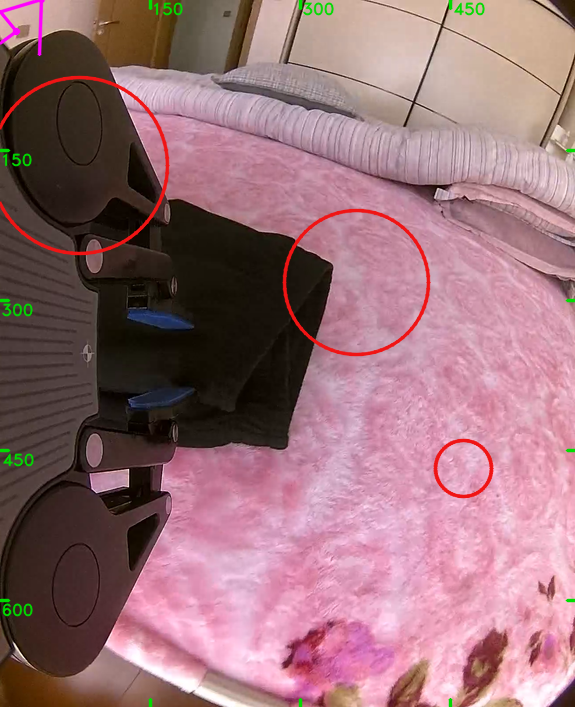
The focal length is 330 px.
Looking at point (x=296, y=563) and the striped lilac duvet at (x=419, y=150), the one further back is the striped lilac duvet at (x=419, y=150).
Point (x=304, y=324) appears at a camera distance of 209 mm.
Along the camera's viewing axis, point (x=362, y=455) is 216 mm out.
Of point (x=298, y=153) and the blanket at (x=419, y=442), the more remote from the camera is point (x=298, y=153).
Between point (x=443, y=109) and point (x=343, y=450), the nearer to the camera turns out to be point (x=343, y=450).
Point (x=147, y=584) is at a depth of 136 mm.
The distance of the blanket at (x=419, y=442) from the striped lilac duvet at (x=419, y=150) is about 638 mm.
